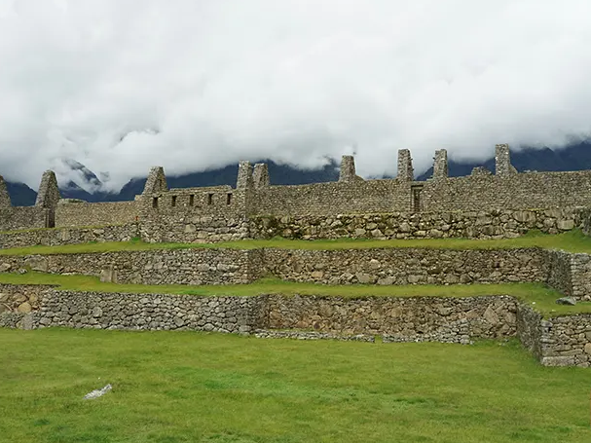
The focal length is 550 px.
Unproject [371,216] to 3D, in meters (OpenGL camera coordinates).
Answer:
(3.35, 0.22, -24.94)

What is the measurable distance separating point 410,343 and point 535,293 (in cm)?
439

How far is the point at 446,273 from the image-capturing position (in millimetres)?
21288

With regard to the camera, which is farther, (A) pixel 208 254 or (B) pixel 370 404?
(A) pixel 208 254

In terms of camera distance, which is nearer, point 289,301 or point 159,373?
point 159,373

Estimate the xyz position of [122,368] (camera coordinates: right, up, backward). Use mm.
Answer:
(-4480, -3804, -13935)

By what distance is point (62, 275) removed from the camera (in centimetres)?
2578

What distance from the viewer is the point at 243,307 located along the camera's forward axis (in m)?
19.3

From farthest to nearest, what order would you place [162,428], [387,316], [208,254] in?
[208,254] → [387,316] → [162,428]

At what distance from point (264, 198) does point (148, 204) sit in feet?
20.0

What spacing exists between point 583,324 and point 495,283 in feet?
18.8

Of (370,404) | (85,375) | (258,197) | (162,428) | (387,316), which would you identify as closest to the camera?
(162,428)

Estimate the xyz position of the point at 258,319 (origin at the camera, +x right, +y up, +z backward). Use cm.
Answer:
(-134, -352, -1968)

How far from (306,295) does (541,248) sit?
843 centimetres

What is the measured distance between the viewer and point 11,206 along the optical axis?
38224 millimetres

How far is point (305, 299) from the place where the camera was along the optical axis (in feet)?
65.9

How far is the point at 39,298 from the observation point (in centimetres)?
2298

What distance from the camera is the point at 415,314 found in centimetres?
1897

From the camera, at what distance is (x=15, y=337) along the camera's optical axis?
18828 millimetres

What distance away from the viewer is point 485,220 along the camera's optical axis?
76.3 ft

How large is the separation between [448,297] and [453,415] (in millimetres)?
8509

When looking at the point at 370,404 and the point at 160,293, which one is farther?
the point at 160,293

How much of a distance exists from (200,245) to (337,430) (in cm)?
1561
